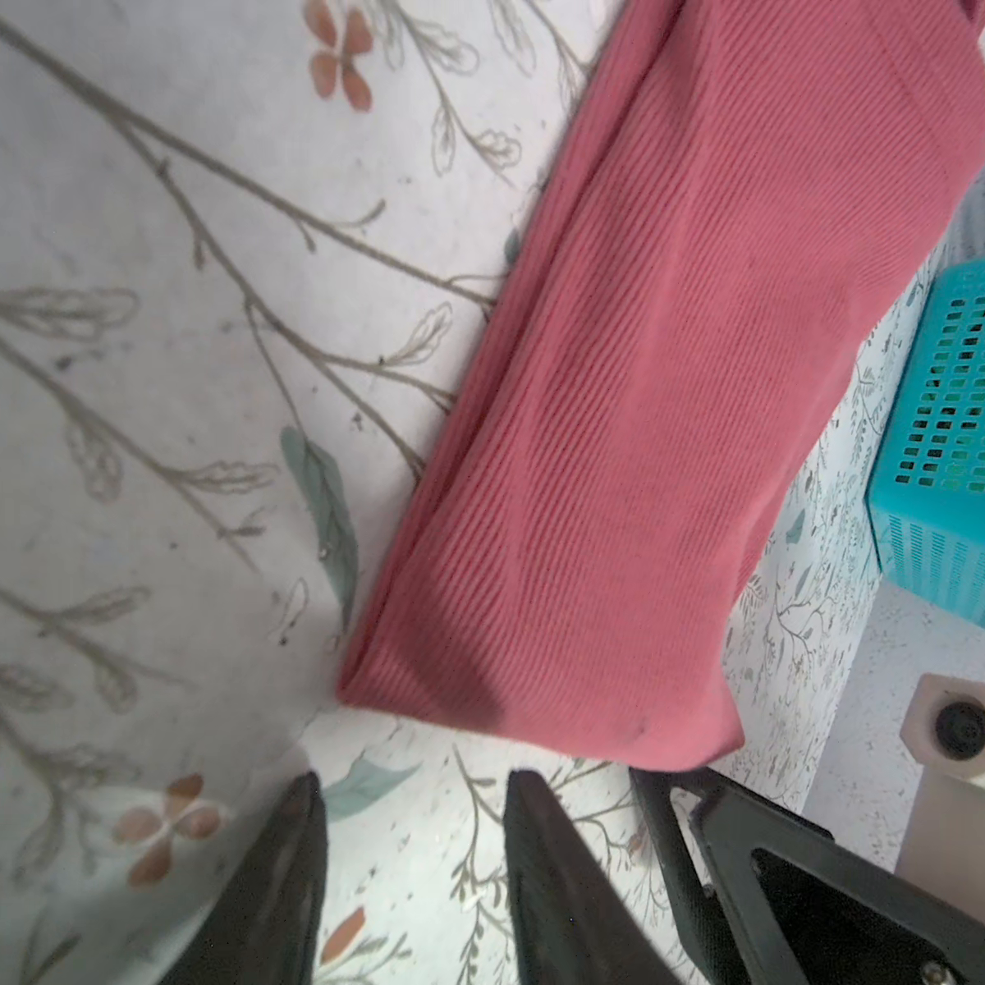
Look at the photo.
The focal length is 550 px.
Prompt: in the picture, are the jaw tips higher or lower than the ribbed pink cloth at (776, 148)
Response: lower

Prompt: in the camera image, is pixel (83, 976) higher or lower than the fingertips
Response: lower

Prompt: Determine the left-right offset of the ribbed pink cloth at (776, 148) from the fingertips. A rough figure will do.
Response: right 3 inches

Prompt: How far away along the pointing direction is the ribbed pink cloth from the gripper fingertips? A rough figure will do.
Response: 3 inches

